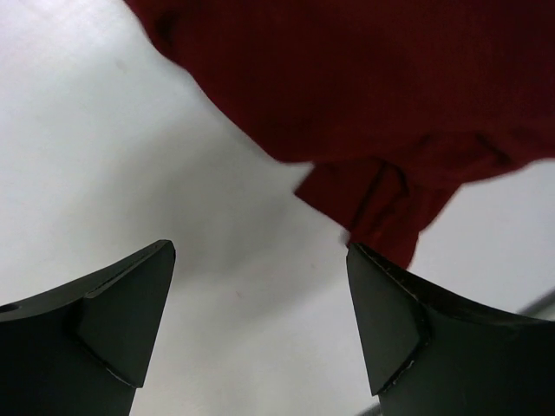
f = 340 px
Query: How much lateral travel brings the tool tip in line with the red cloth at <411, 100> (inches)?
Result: Right by 3.3 inches.
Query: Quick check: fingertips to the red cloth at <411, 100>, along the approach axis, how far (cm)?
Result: About 8.5 centimetres.
